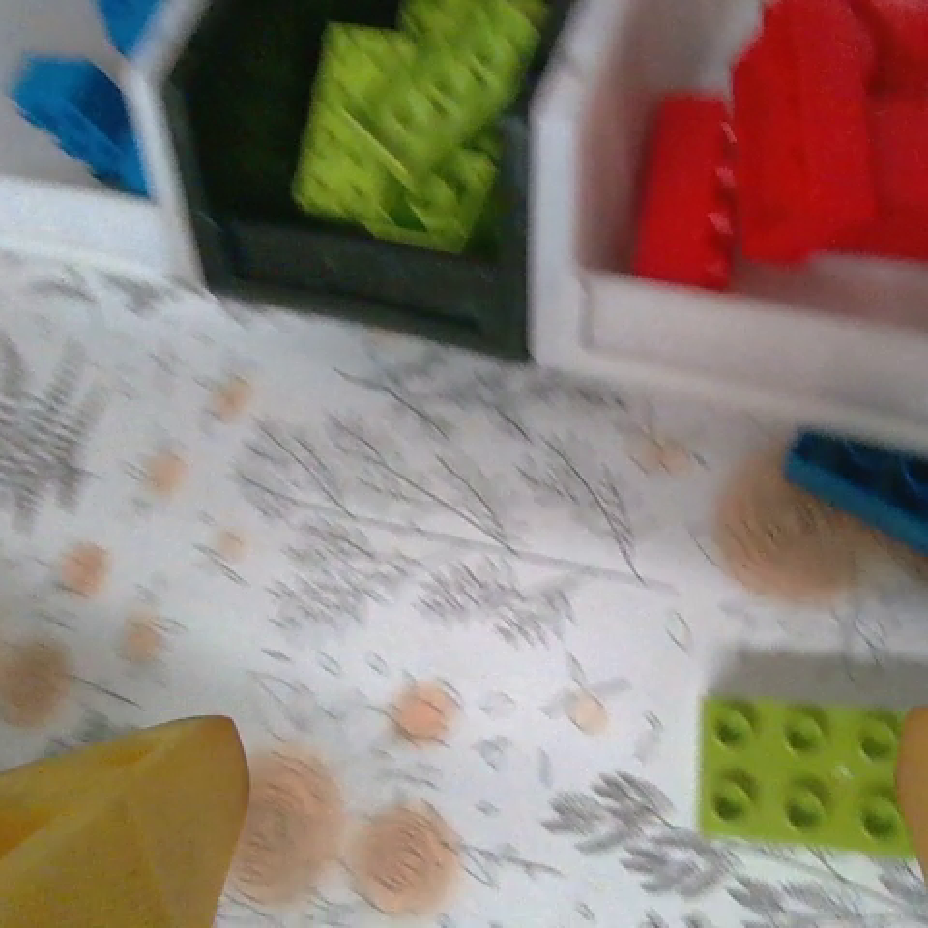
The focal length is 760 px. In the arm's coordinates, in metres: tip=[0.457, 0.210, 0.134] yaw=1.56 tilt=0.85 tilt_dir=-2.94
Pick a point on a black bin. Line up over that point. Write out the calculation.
Black bin: at (354, 261)
Going straight down, the gripper lands at: (670, 758)
Error right in the image ≈ -0.080 m
Error up in the image ≈ 0.139 m
Image right, in the arm's axes = (cos(yaw), sin(yaw)) = (cos(1.56), sin(1.56)) = (0.011, 1.000)
Image up, in the arm's axes = (-sin(yaw), cos(yaw)) = (-1.000, 0.011)
Move = error right · image right + error up · image up = -0.080 · (0.011, 1.000) + 0.139 · (-1.000, 0.011) = (-0.140, -0.078) m
Goal = tip + move = (0.457, 0.210) + (-0.140, -0.078) = (0.317, 0.132) m
Distance to move = √((-0.140)² + (-0.078)²) = 0.160 m
Lined up before the move (within 0.02 m)? 0.160 ≥ 0.02, so no
